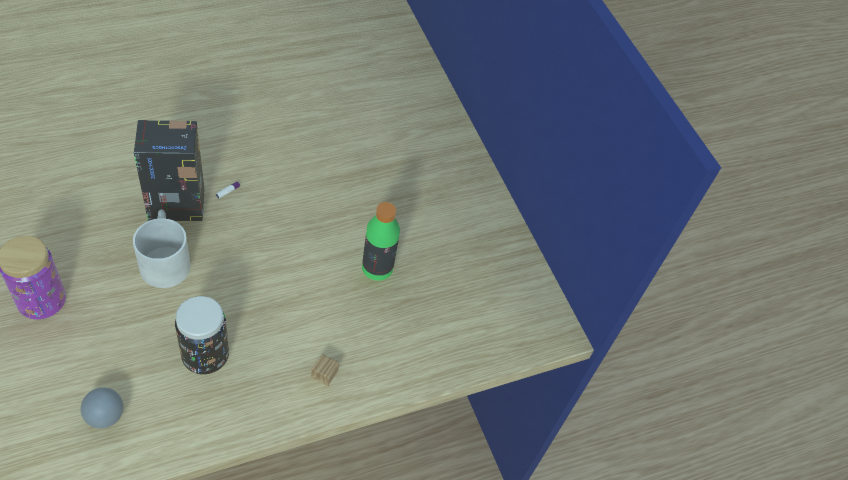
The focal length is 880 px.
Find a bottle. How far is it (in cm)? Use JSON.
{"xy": [381, 243], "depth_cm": 136.5}
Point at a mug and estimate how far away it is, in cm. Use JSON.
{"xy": [162, 245], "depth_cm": 142.5}
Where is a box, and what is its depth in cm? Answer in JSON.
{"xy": [170, 169], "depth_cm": 136.0}
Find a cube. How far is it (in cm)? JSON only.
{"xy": [324, 370], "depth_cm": 130.9}
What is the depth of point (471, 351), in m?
1.394
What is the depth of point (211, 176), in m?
1.531
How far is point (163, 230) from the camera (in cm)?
139.3
